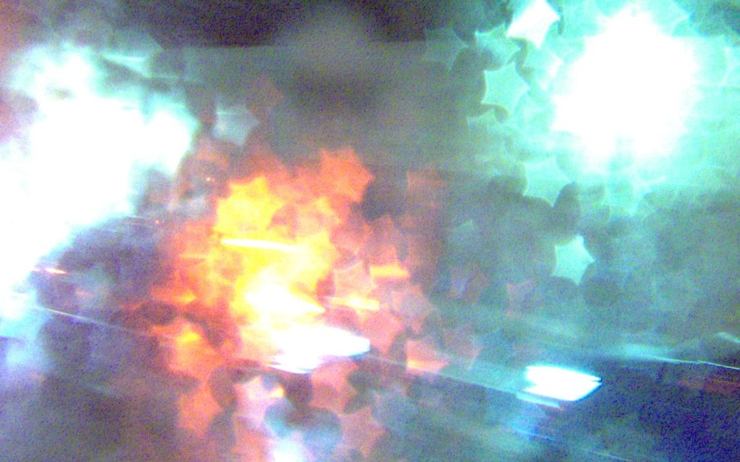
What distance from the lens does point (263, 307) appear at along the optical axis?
6.43 m

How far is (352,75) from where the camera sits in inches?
536

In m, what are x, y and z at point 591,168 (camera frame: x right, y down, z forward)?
(3.30, -0.90, 11.01)

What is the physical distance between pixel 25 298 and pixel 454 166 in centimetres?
684

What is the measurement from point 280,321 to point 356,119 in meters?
7.62

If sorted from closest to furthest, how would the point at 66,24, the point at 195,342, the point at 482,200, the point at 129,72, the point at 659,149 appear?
1. the point at 195,342
2. the point at 659,149
3. the point at 482,200
4. the point at 129,72
5. the point at 66,24

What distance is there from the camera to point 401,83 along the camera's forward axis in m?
13.0

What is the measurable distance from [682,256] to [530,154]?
8.82ft

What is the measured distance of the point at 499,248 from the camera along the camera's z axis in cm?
1171

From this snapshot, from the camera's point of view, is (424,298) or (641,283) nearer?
(641,283)

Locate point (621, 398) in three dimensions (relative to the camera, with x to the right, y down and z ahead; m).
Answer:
(1.73, 1.11, 5.04)

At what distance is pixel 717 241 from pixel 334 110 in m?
7.00

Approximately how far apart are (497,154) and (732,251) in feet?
12.2

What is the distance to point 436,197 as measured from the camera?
12.4 metres

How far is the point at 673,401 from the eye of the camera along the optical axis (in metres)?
4.89

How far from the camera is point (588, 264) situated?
1091 centimetres

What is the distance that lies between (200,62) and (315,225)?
473 cm

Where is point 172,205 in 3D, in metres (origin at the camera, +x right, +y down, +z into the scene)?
(-4.30, -0.54, 16.08)

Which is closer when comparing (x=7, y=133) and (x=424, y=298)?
(x=424, y=298)

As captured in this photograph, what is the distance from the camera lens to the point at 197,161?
51.6ft

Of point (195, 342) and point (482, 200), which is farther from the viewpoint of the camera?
point (482, 200)

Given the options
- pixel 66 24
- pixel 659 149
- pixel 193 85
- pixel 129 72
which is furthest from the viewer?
pixel 66 24

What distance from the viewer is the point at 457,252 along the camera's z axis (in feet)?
39.8
